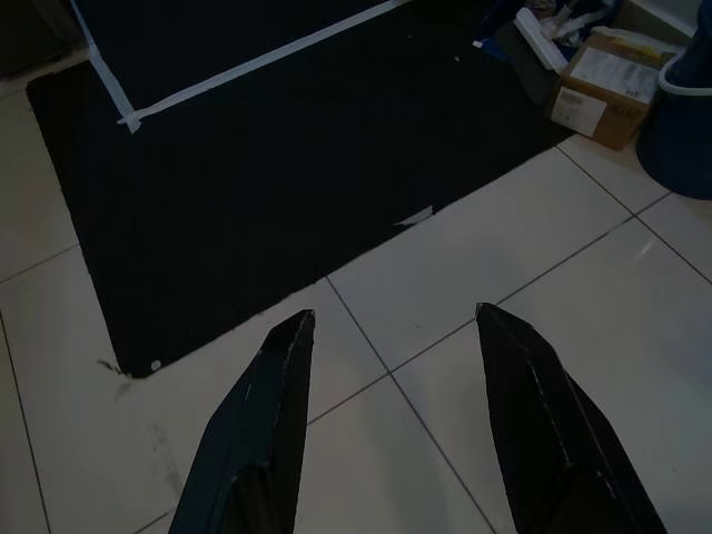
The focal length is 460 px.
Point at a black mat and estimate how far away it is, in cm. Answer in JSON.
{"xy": [257, 178], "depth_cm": 96.2}
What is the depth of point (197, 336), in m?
0.807
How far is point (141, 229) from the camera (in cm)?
92.2
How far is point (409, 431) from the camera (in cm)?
71.0
